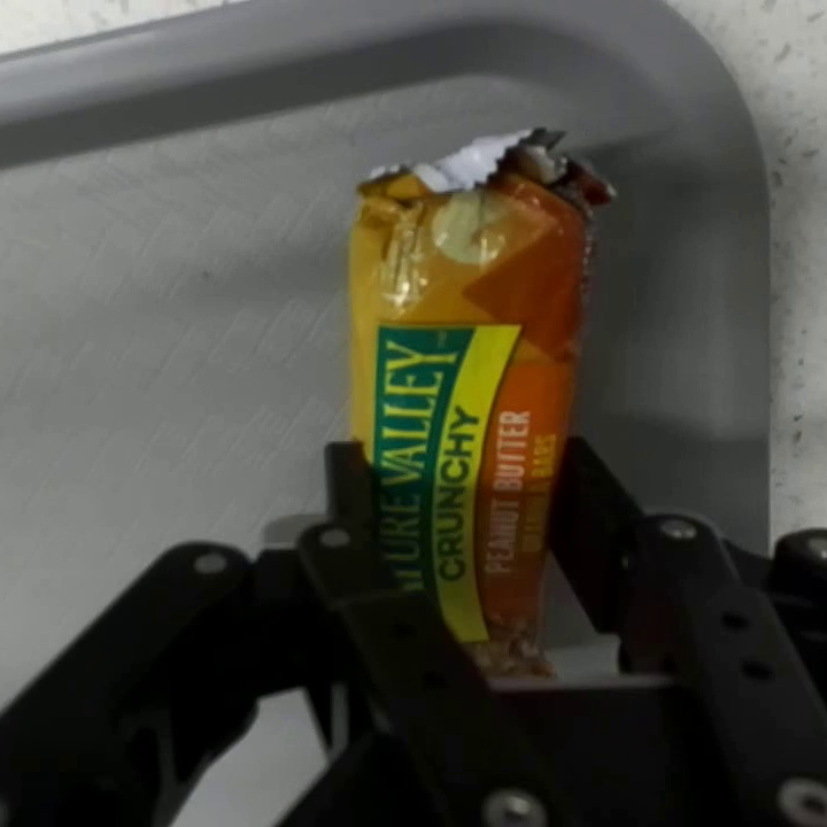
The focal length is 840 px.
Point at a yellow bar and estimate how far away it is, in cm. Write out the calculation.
Pixel: (477, 379)
Edge pixels: (351, 379), (571, 408)
Size in pixels = √((571 - 351)² + (408 - 379)²) = 222 px
True size ≈ 3.9 cm
Depth = focal length × true size / size in pixels = 840 × 3.9 / 222 = 14.8 cm
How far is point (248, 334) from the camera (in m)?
0.190
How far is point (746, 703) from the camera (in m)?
0.082
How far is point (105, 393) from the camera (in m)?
0.195
